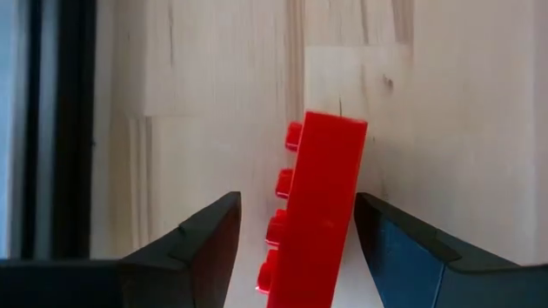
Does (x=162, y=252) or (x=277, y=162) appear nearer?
(x=162, y=252)

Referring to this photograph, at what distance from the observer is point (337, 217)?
0.082 metres

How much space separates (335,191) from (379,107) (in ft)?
0.152

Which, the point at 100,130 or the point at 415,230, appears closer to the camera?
the point at 415,230

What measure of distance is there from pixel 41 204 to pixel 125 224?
0.033 metres

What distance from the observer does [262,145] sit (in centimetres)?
11.6

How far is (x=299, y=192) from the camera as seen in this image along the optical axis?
8.4cm

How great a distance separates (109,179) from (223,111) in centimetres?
6.0

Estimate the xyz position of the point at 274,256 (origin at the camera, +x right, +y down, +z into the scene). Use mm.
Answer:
(0, 32, 88)

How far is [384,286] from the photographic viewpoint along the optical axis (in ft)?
0.275

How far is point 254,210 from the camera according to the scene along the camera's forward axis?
0.116 m

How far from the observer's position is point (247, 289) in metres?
0.115

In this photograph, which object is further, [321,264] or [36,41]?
[36,41]

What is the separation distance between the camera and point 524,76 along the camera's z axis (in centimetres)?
10.3

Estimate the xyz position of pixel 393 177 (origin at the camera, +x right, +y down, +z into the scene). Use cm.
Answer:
(4.6, 0.9, 10.8)

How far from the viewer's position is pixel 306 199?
0.084m

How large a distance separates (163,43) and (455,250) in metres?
0.130
